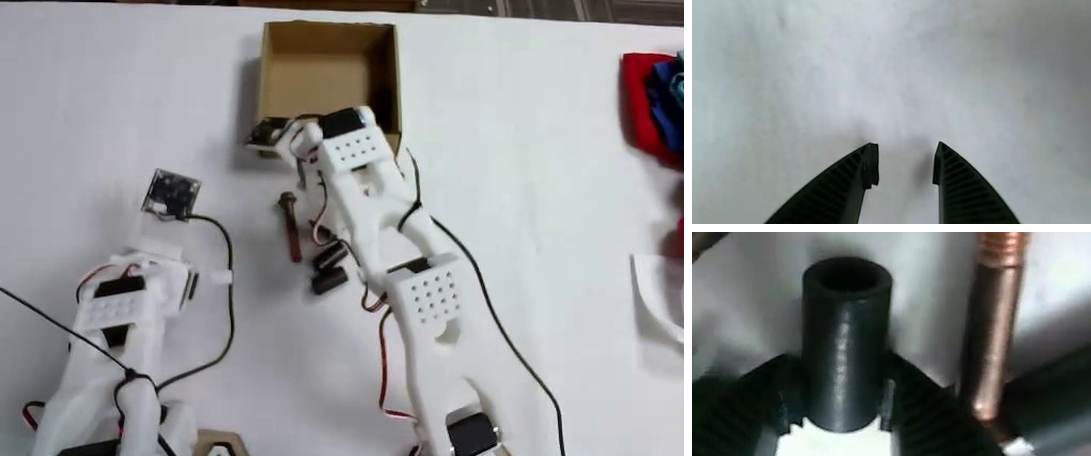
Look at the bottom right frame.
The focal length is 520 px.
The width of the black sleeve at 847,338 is 2 centimetres.
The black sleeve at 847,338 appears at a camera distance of 11 centimetres.
